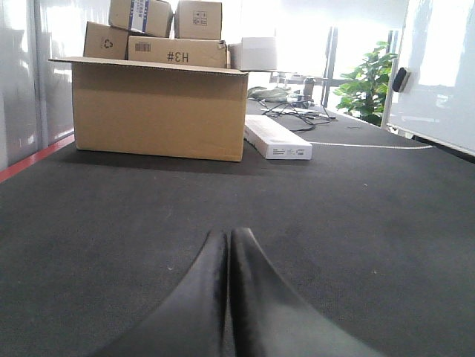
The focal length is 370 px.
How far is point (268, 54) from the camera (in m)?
0.866
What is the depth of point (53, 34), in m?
1.067
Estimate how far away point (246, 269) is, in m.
0.089
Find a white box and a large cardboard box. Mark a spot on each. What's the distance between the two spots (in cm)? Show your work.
White box: pixel (256, 52), depth: about 85.9 cm
Large cardboard box: pixel (134, 107), depth: about 94.4 cm
Difference in the image plane: about 32.8 cm
Depth difference = 94.4 - 85.9 = 8.5 cm
Straight-line distance = sqrt(difference in the image plane^2 + depth difference^2) = sqrt(32.8^2 + 8.5^2) = 33.9 cm
